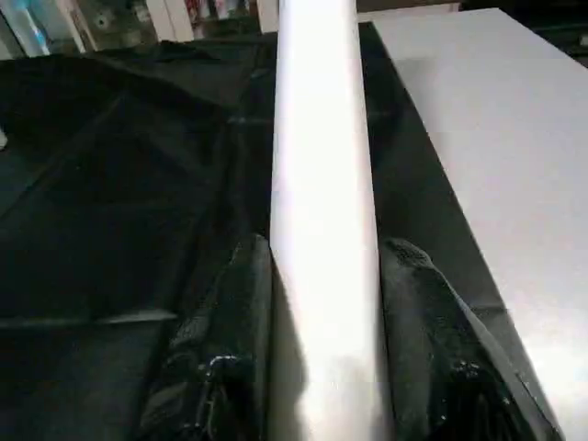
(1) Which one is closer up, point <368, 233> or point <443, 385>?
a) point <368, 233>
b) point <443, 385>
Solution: b
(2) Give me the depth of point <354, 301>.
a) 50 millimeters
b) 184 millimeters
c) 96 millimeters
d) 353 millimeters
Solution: c
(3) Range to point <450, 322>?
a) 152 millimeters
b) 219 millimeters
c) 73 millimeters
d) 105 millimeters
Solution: c
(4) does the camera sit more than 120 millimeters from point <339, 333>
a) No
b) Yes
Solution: a
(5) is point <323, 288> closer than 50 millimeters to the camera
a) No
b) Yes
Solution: a
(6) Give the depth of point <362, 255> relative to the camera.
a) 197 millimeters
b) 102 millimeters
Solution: b
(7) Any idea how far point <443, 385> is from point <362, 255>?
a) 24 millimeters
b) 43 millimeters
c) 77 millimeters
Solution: b
